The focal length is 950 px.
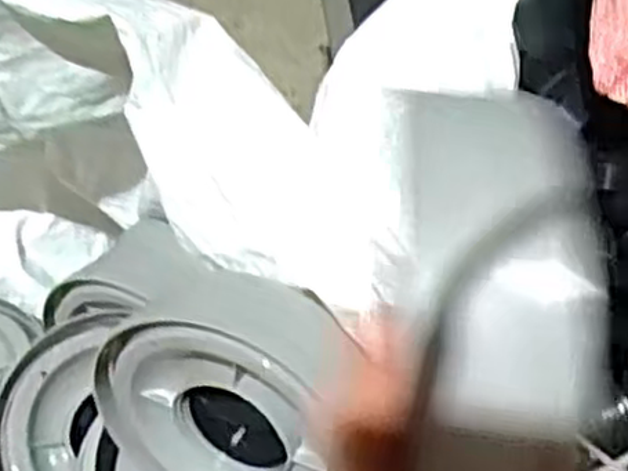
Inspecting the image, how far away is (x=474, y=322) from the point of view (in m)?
0.246

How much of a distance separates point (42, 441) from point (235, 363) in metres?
0.180

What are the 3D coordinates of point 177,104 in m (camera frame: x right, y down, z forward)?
(-0.076, -0.074, 0.554)

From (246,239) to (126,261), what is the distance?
28.6 centimetres

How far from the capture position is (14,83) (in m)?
0.614

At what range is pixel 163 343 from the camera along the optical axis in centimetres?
49.3

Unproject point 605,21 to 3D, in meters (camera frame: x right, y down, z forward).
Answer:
(0.182, -0.134, 0.581)

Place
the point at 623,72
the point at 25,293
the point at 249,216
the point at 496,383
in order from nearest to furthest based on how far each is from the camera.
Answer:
the point at 496,383 < the point at 249,216 < the point at 623,72 < the point at 25,293

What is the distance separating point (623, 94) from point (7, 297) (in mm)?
513

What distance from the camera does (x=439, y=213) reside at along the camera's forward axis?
263 mm

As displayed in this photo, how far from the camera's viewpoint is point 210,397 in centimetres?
52.8

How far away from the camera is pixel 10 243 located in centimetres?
81.4

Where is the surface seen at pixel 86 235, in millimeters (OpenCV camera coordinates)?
(-194, 1, 852)

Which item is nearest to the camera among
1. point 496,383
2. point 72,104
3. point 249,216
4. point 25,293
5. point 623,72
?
point 496,383

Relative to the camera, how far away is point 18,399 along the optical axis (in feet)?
1.969

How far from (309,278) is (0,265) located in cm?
40.9

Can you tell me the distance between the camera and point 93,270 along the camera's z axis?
767 mm

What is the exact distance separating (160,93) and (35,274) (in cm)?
32.4

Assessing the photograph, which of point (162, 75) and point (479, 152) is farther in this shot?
point (162, 75)

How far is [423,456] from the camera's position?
25.3 centimetres

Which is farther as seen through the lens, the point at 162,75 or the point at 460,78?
the point at 460,78

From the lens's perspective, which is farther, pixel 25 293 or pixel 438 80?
pixel 25 293

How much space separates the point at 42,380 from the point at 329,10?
401 millimetres
